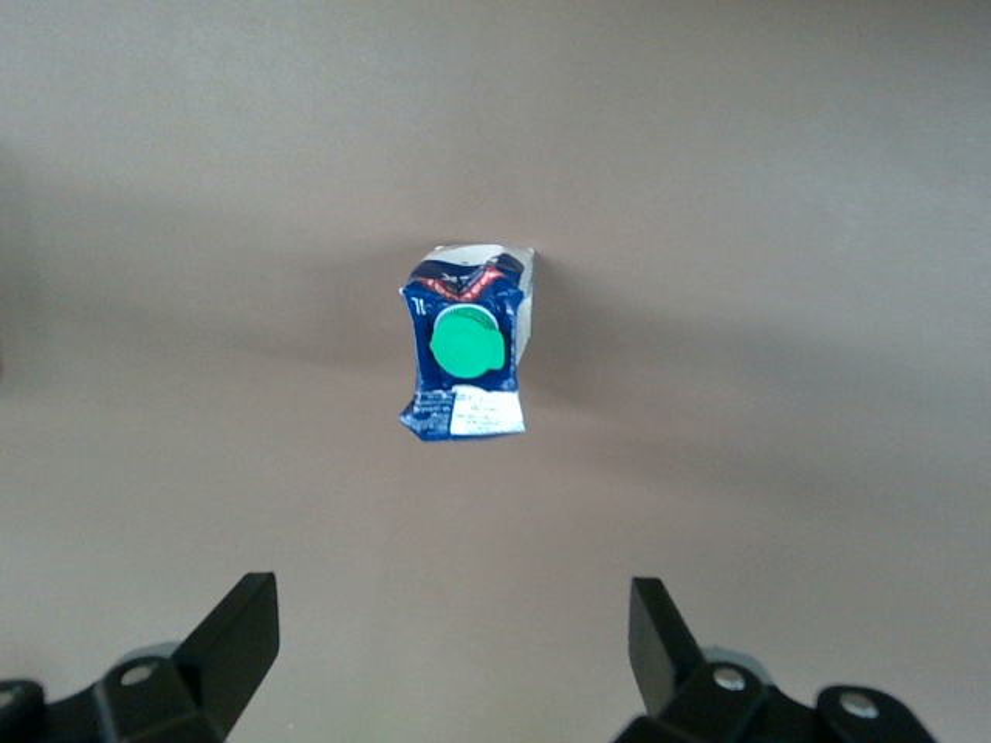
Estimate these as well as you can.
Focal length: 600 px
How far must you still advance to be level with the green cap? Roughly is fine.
5 inches.

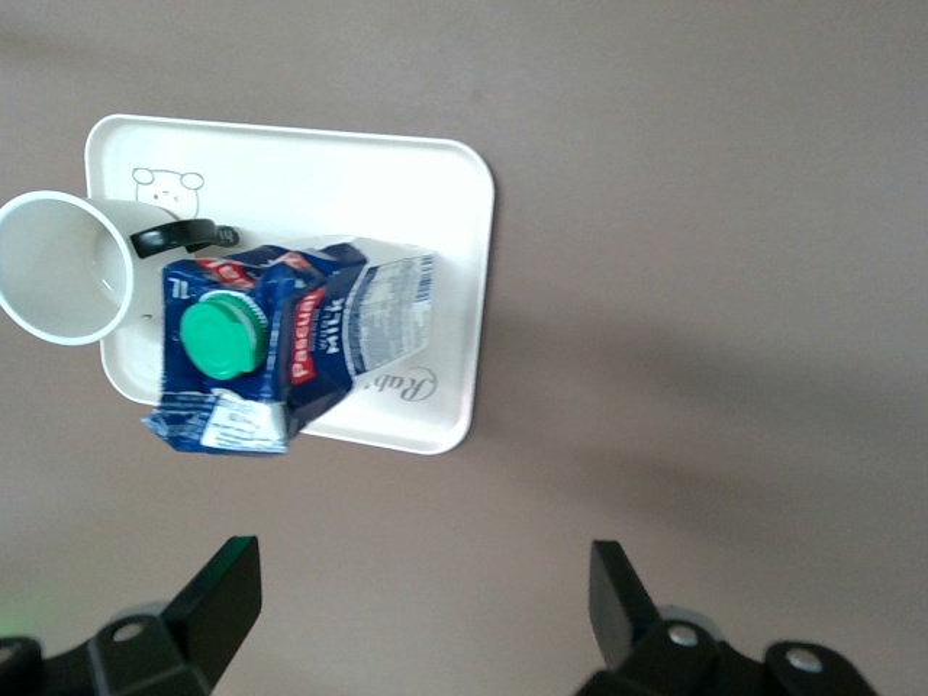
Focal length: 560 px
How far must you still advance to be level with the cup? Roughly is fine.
10 inches.

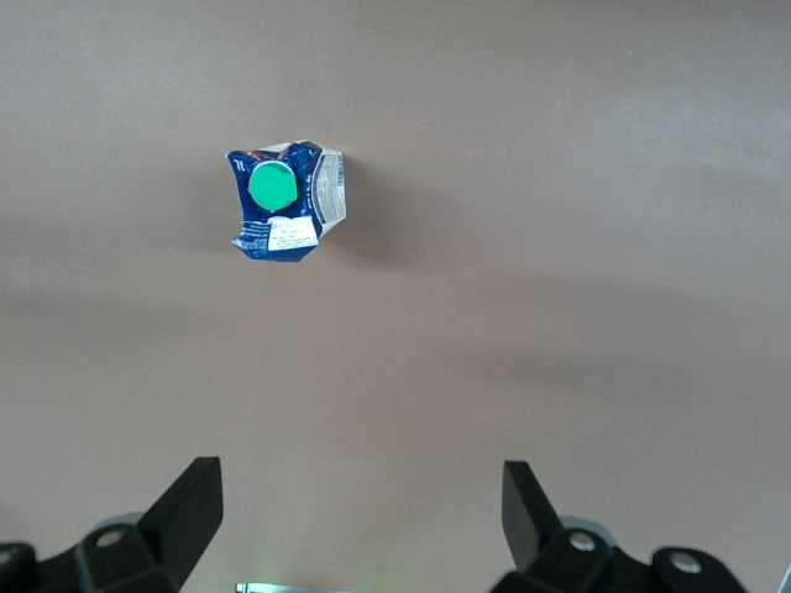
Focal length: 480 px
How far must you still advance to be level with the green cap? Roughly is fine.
7 inches.

